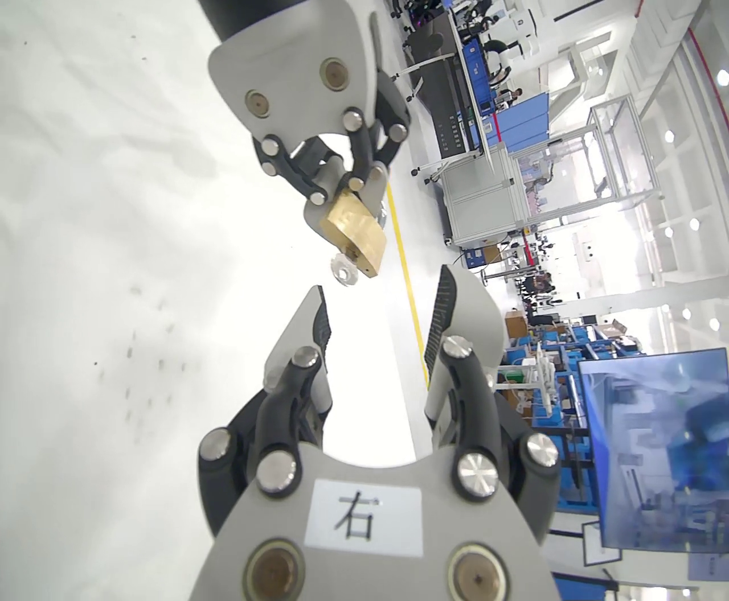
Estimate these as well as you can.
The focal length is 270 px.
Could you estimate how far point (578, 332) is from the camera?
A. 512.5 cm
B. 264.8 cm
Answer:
A
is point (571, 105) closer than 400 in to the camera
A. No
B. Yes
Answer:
B
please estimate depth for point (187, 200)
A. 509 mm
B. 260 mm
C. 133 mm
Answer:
B
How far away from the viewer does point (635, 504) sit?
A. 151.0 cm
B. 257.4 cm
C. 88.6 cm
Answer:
A
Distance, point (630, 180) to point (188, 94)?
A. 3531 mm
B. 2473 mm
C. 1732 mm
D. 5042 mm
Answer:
A
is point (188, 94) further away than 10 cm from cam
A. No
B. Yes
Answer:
B
